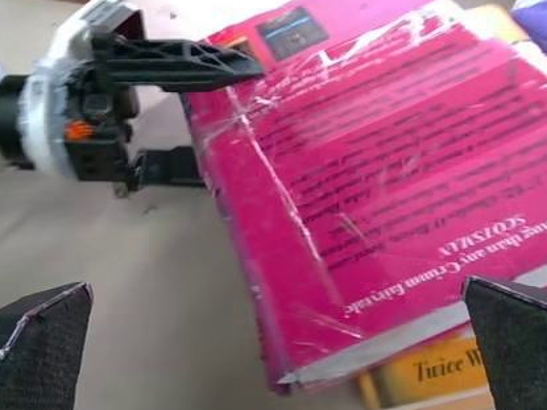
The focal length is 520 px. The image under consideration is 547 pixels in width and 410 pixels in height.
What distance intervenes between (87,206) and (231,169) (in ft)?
0.38

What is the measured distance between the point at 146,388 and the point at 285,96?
157 mm

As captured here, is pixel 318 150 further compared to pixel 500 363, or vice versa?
pixel 318 150

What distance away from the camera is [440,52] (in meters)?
0.26

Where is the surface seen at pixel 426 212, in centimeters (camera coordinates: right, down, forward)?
(5.8, 0.3, 20.6)

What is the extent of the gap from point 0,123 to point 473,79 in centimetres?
23.5

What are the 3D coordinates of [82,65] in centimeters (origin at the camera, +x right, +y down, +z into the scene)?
(-10.3, -7.5, 27.6)

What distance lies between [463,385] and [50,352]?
0.17 metres

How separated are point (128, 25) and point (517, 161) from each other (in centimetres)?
22.3

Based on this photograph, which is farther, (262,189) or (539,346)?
(262,189)

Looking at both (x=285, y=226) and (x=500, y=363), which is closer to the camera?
(x=500, y=363)

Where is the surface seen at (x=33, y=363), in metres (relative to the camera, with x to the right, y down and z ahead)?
(-0.036, 0.024, 0.073)

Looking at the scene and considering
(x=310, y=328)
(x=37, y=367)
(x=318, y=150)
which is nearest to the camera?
(x=37, y=367)

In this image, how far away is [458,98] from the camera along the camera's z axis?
0.24 meters

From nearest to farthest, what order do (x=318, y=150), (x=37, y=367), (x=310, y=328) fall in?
(x=37, y=367), (x=310, y=328), (x=318, y=150)

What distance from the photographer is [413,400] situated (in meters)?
0.20

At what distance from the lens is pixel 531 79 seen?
23.7 cm

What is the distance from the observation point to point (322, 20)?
29.9 centimetres

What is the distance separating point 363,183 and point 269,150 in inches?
1.93

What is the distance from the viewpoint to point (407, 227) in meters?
0.20

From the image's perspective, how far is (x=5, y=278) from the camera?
0.29 m

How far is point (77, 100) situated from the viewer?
26.7 centimetres

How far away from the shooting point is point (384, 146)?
0.759 feet
